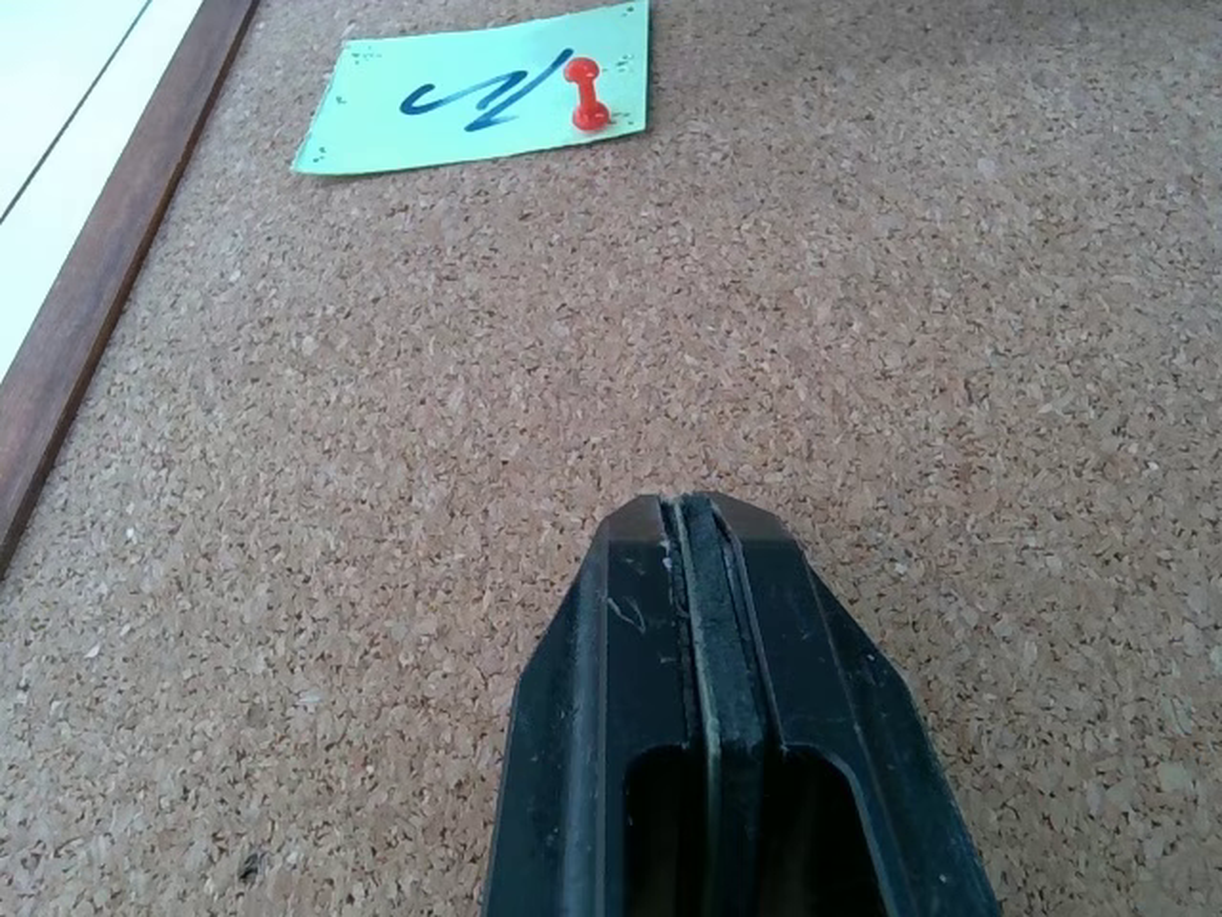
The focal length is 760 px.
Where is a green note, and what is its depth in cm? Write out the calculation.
Location: (451, 96)
Endpoints: (316, 114), (647, 67)
Size in the image = sqrt((647 - 316)^2 + (114 - 67)^2) = 334 px
Physical size: about 8.0 cm
Distance = focal length * physical size / size in the image = 760 * 8.0 / 334 = 18.2 cm
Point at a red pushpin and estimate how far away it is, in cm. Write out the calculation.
Location: (592, 115)
Endpoints: (577, 57), (593, 128)
Size in the image = sqrt((593 - 577)^2 + (128 - 57)^2) = 73 px
Physical size: about 1.5 cm
Distance = focal length * physical size / size in the image = 760 * 1.5 / 73 = 15.6 cm
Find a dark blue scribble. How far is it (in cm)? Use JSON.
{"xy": [506, 81], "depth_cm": 17.2}
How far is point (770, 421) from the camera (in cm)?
11.5
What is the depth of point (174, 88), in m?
0.193
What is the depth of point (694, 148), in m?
0.149
